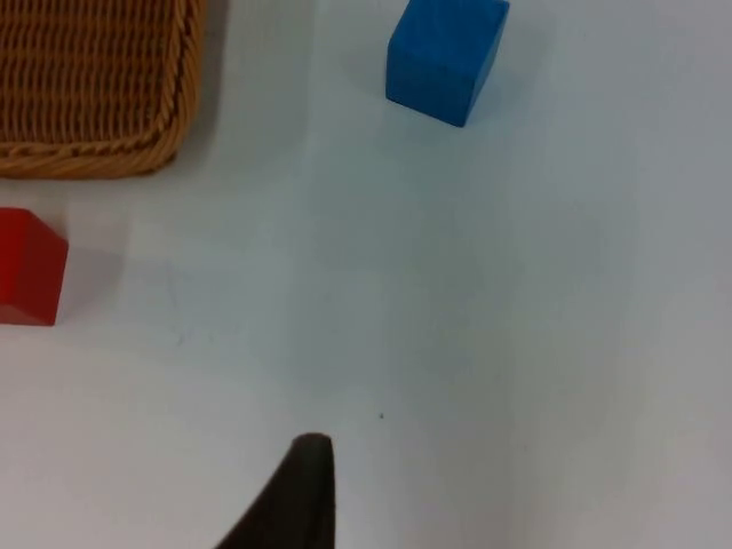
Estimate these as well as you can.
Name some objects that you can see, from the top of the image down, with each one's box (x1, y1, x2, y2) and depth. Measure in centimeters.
- brown wicker basket: [0, 0, 206, 178]; 39.7 cm
- blue cube: [387, 0, 509, 127]; 35.9 cm
- red cube: [0, 208, 69, 326]; 34.1 cm

